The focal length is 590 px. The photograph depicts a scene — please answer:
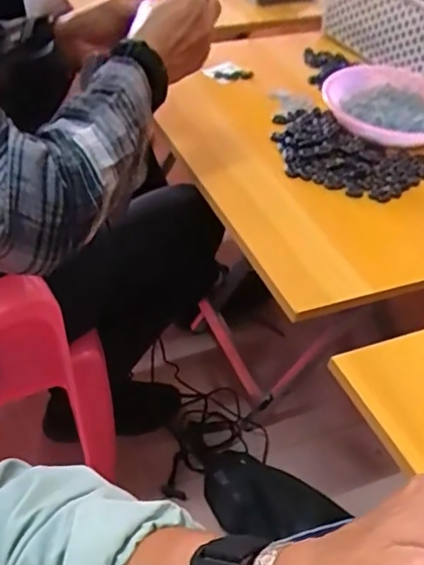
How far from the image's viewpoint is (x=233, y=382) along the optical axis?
1.23m

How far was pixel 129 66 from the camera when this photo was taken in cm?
57.9

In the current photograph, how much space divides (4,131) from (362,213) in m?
0.45

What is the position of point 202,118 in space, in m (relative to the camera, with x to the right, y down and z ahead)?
(-0.016, -0.214, 0.864)

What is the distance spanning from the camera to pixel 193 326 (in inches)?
49.81

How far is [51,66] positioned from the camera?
704mm

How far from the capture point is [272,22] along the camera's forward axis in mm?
1191

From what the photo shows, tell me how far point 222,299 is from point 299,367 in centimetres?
25.0

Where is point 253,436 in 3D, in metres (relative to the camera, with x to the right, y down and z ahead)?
(0.079, 0.294, 1.083)

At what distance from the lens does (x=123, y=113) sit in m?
0.56

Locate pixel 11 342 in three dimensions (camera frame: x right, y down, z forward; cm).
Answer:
(-21.5, 6.6, 61.4)

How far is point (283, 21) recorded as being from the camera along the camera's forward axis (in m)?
1.21

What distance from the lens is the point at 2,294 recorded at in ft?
1.90

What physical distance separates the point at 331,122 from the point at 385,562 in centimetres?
77.6

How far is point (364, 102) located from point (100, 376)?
0.55 metres

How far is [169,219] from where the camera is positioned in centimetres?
84.2
